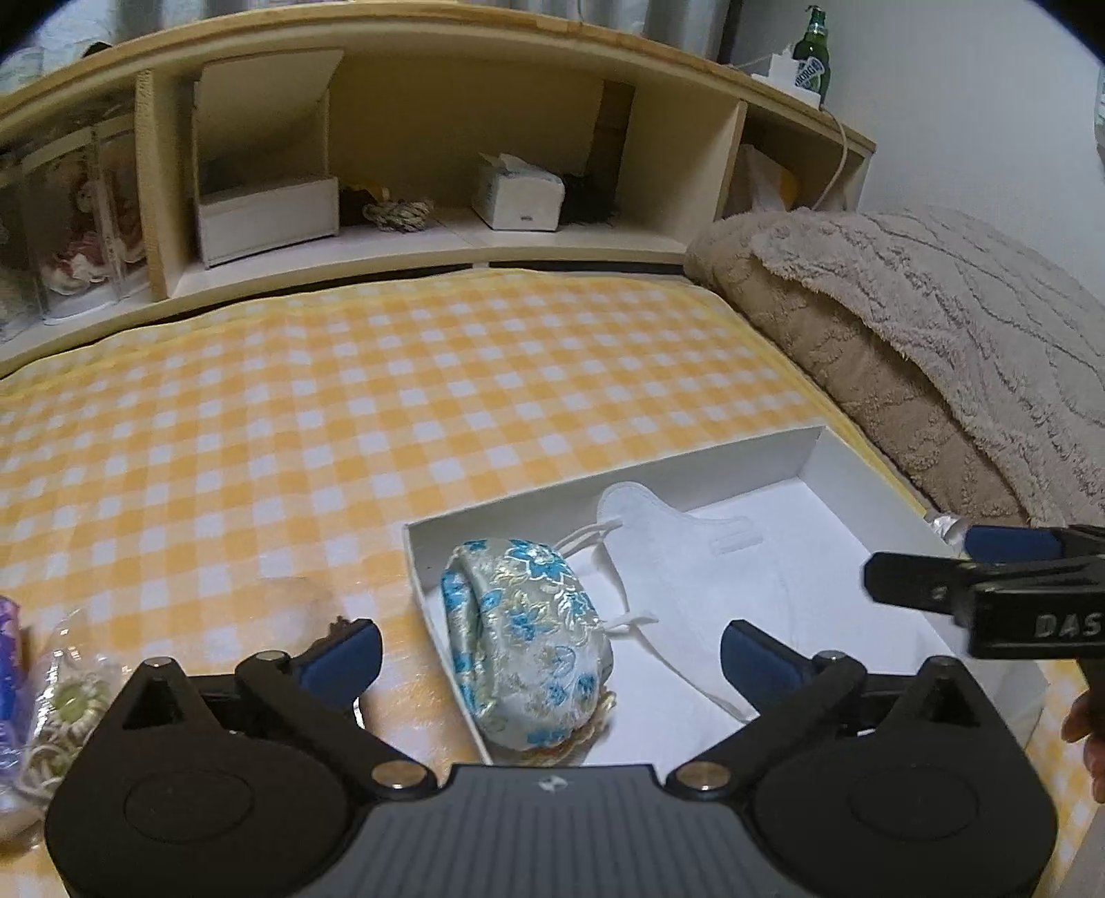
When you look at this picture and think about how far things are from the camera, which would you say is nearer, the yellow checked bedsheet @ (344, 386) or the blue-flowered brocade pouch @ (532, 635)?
blue-flowered brocade pouch
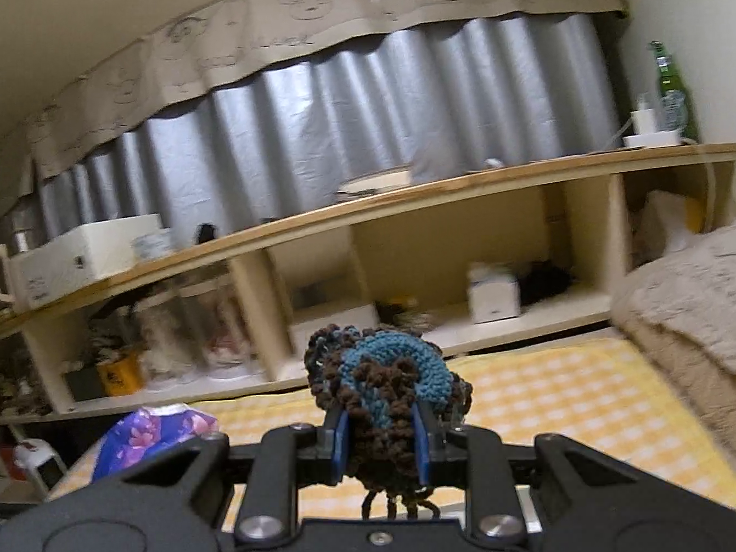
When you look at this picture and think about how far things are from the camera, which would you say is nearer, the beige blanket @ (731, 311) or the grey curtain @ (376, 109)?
beige blanket
